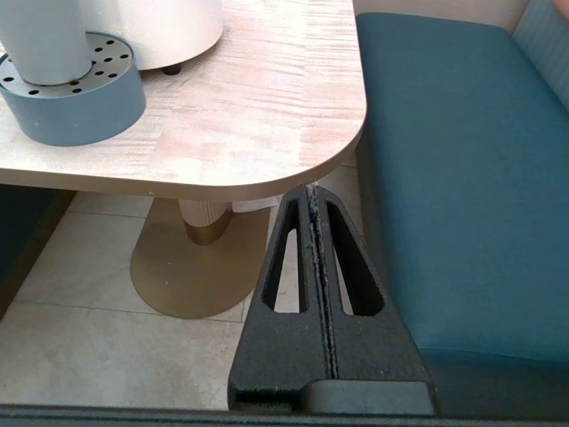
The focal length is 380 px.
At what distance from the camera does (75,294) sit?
40.36 inches

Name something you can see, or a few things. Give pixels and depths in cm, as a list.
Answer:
- tray (71,107): 31.2 cm

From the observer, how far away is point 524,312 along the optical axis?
1.963 feet

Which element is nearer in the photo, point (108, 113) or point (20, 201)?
point (108, 113)

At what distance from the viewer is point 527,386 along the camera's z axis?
25.31 inches

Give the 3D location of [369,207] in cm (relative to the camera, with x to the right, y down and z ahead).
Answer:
(19.1, -1.3, 88.1)

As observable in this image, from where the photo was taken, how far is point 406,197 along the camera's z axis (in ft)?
2.433

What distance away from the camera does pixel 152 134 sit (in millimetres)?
360

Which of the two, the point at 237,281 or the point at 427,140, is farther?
the point at 237,281

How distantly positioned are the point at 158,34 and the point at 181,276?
809mm

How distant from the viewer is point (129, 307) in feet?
3.321

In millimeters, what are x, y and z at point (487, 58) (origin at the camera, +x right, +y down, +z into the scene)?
(586, -450, 1118)

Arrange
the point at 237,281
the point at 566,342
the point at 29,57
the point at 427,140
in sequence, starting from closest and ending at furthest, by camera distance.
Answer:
the point at 29,57 → the point at 566,342 → the point at 427,140 → the point at 237,281

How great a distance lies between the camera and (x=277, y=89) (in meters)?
0.421

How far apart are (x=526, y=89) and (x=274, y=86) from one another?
0.894 meters

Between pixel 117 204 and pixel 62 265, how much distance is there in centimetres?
25.8

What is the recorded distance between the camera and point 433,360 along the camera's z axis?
59.9 centimetres

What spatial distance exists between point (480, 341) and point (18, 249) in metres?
1.085
